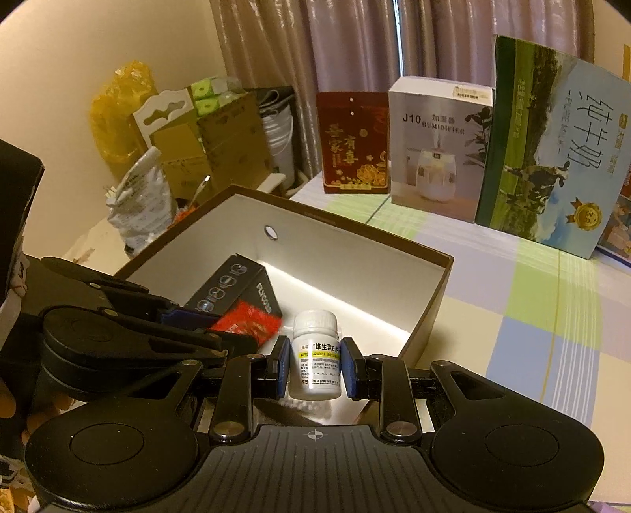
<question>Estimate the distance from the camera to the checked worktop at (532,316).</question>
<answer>27 cm or so.</answer>
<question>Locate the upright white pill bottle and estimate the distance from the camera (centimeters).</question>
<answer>(316,355), 13 cm</answer>
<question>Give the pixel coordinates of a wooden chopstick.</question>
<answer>I don't see the wooden chopstick anywhere in the frame.</answer>
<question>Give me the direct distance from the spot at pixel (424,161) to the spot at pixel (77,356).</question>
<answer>It comes to 41 cm.</answer>
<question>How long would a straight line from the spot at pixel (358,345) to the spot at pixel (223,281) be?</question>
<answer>About 14 cm apart.</answer>
